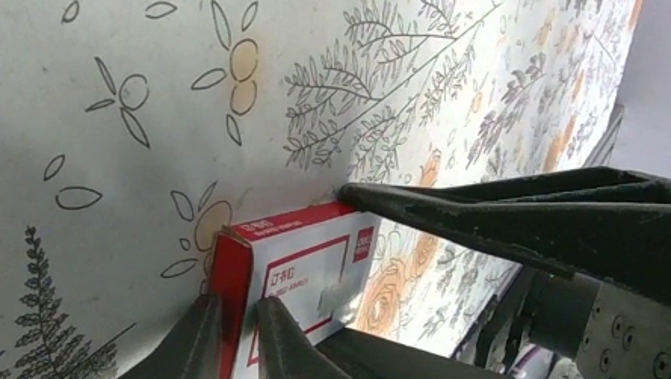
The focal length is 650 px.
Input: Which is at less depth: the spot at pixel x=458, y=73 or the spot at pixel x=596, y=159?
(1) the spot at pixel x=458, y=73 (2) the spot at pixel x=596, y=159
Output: 1
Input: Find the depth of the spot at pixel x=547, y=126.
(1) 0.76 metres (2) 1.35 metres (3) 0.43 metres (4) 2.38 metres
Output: 3
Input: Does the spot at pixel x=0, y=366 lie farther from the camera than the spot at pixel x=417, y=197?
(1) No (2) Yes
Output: 1
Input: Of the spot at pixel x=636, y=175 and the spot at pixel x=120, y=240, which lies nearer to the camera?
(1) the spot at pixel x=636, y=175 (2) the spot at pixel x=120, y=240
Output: 2
